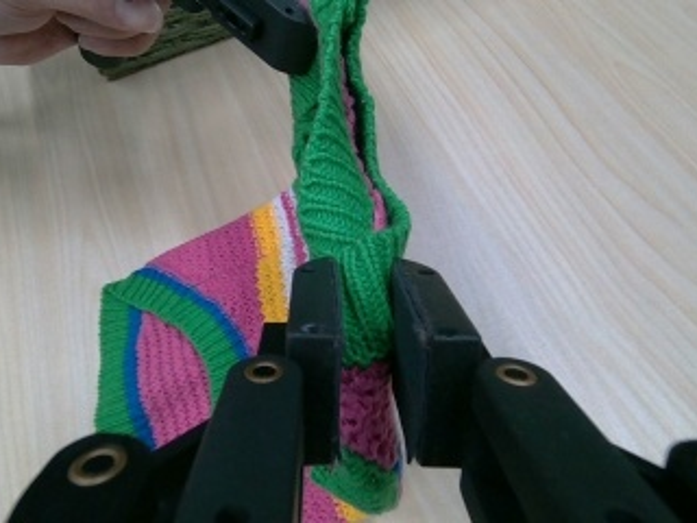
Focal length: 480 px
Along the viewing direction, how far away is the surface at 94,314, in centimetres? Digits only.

25.7

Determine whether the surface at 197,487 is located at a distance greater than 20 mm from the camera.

yes

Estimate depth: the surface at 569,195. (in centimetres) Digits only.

27.4

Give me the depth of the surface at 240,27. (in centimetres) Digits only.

16.2

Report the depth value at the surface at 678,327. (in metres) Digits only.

0.239

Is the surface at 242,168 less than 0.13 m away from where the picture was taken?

no

